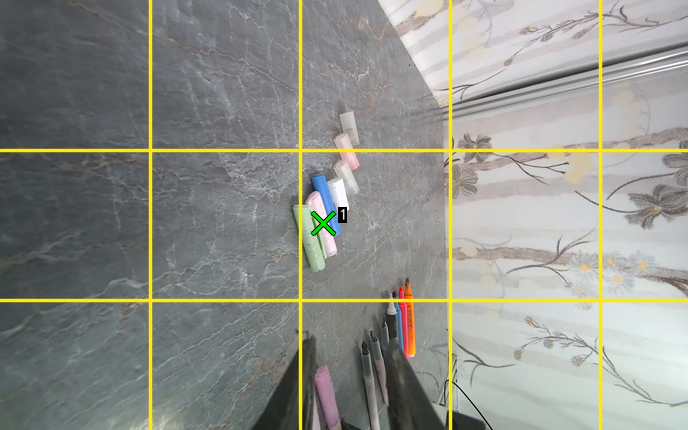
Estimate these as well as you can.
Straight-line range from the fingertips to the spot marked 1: 13 cm.
